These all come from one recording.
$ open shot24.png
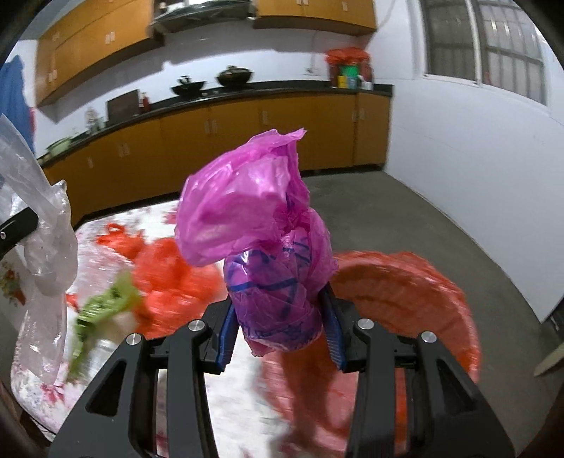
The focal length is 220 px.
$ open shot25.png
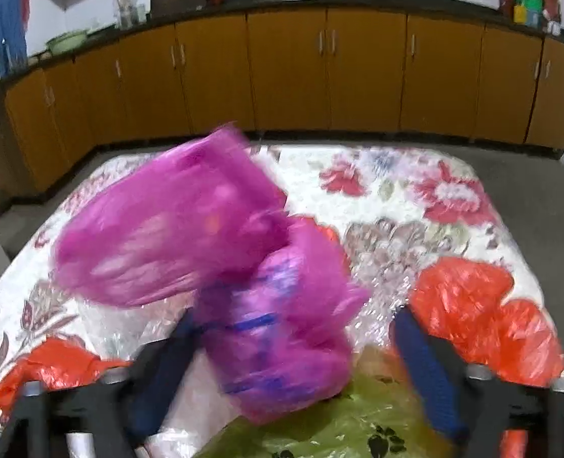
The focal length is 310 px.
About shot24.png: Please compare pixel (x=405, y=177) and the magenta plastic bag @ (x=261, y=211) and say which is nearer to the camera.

the magenta plastic bag @ (x=261, y=211)

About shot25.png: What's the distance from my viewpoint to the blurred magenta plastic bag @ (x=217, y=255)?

0.094 meters

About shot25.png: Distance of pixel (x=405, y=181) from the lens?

0.325 meters

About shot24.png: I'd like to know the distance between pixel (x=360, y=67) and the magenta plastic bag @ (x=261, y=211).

2.260 meters

